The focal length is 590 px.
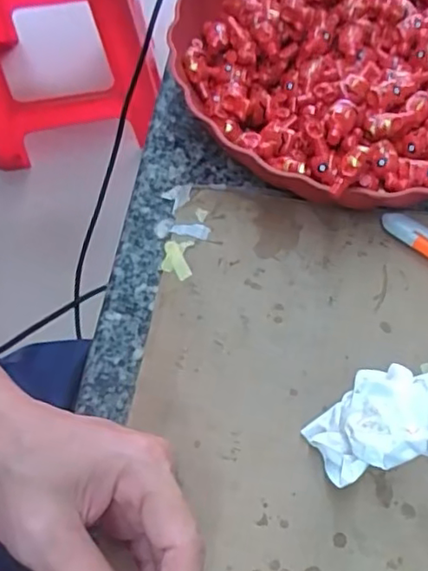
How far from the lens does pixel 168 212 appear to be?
0.376 m

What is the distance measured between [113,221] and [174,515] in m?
1.286

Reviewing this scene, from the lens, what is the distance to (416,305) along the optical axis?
329mm

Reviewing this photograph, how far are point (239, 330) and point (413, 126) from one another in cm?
16.1

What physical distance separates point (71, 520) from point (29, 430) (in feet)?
0.134

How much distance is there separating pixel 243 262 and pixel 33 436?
156mm

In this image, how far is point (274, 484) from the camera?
0.289 meters

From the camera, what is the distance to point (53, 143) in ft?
4.856

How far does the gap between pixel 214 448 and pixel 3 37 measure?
1385 millimetres

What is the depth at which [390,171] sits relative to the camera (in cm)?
33.2

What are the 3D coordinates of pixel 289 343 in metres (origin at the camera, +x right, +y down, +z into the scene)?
(0.043, 0.032, 0.325)

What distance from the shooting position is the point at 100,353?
335mm

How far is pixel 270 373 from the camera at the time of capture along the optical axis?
31.7cm

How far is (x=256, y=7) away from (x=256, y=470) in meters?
0.290

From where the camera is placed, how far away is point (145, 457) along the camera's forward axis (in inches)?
9.36

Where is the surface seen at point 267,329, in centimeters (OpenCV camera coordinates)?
(3.1, 2.5, 33.1)

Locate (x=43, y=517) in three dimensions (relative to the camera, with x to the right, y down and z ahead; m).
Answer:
(-0.062, 0.087, 0.229)

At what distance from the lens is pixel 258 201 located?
1.216ft
